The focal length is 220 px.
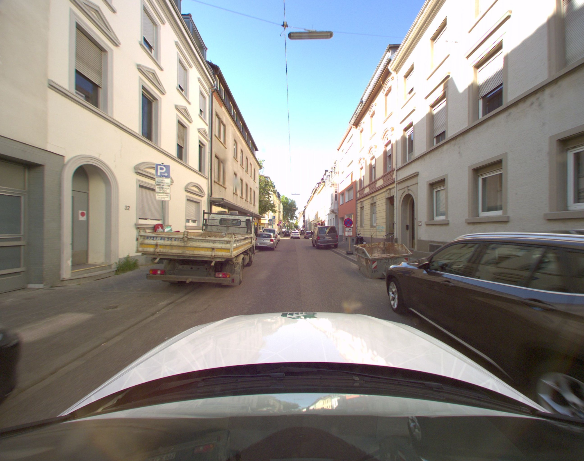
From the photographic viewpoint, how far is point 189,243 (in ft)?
16.0

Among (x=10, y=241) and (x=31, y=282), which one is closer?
(x=10, y=241)

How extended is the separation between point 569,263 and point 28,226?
30.2ft

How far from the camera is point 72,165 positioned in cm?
584

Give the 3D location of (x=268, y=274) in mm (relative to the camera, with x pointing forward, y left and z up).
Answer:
(7915, 1010, -1604)

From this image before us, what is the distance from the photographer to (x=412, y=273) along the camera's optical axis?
3.60 metres

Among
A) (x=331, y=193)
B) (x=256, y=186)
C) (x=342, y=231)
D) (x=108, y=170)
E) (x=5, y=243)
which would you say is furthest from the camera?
(x=256, y=186)

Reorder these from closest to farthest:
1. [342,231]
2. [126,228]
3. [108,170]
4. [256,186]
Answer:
[108,170]
[126,228]
[342,231]
[256,186]

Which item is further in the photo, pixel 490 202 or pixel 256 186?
pixel 256 186

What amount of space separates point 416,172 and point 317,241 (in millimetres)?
9857

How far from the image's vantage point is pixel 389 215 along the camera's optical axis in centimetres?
1415

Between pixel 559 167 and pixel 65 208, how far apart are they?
12.1m

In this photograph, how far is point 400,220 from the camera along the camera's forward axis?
12.3 meters

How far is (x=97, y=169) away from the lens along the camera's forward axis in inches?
269

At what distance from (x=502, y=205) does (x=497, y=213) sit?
0.52 m

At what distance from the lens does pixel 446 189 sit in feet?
28.0

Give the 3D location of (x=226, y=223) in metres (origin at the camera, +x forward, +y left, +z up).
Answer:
(8.88, 2.84, 0.21)

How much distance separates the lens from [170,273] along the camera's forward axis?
5.78 m

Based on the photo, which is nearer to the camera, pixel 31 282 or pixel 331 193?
pixel 31 282

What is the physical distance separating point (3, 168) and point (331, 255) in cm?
1329

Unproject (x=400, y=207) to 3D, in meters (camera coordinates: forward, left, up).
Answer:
(12.29, -5.85, 1.23)

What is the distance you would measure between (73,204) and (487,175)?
484 inches

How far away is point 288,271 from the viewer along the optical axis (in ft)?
27.5
